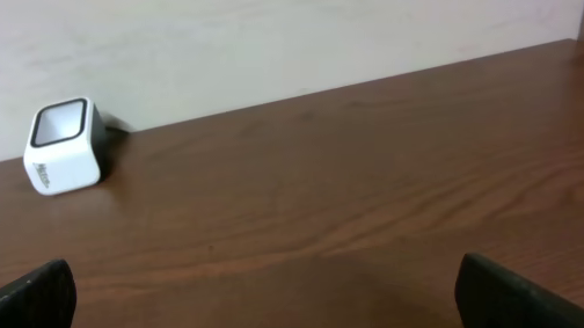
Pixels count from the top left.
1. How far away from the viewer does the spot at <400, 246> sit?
12.3 inches
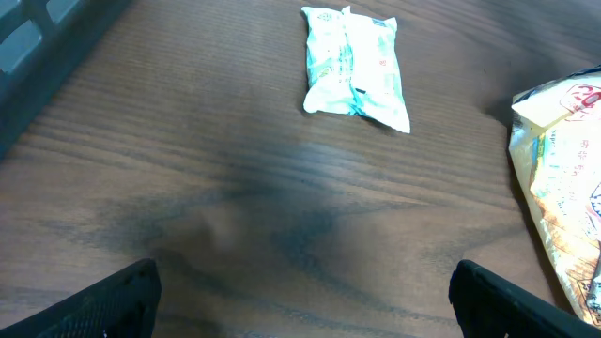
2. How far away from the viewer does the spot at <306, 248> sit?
7.6 inches
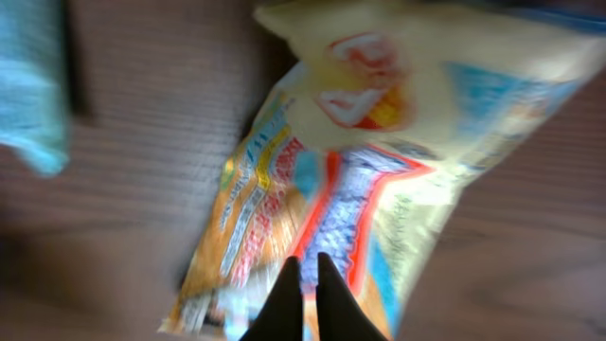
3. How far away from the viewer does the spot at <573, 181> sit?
7.0 inches
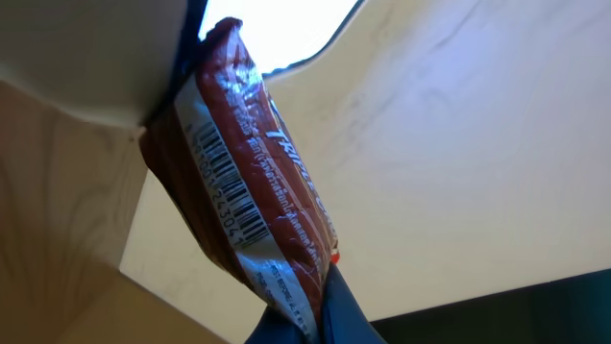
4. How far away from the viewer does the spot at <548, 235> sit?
9.2 inches
